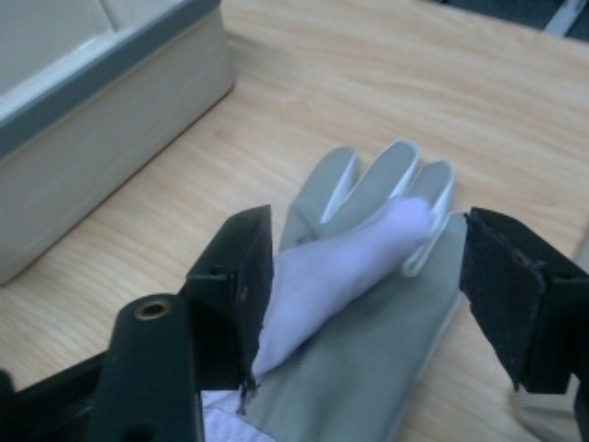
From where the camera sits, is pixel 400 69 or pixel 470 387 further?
pixel 400 69

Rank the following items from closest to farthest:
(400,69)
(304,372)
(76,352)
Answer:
(304,372) → (76,352) → (400,69)

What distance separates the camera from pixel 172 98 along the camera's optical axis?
292 millimetres

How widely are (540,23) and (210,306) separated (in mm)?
1655

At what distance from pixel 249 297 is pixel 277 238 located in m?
0.176

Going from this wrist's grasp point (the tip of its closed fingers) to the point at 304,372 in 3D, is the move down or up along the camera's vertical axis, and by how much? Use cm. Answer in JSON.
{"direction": "down", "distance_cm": 6.4}

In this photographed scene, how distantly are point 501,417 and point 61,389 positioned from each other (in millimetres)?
193

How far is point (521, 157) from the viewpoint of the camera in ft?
0.883

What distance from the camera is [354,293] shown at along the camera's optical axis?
178mm

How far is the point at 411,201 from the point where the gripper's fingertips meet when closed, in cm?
7.9

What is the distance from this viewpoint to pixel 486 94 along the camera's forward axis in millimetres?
308

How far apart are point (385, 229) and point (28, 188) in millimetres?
202

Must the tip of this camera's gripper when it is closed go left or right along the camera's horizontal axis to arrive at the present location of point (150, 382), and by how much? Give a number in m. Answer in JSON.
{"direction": "left", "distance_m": 0.037}

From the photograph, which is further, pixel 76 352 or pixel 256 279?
pixel 76 352

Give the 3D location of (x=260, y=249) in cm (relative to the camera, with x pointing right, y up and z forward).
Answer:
(-0.7, -0.6, 9.1)

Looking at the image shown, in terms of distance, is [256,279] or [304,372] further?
[304,372]

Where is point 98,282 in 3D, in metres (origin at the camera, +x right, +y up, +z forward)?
(-0.119, -0.038, 0.256)

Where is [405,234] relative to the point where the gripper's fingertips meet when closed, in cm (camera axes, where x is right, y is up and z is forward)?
(3.0, 0.0, 6.0)

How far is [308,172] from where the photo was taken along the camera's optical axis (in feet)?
0.937

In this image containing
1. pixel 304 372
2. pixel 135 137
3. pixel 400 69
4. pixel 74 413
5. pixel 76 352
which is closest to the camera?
pixel 74 413

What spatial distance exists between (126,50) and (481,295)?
9.42 inches

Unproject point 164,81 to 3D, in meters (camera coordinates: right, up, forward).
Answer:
(-0.087, 0.094, 0.279)

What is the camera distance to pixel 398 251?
0.173 metres

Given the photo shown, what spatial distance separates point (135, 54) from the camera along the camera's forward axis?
0.812ft

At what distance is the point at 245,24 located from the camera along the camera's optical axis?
1.314 feet

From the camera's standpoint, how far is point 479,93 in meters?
0.310

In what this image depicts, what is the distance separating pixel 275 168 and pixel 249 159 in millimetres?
22
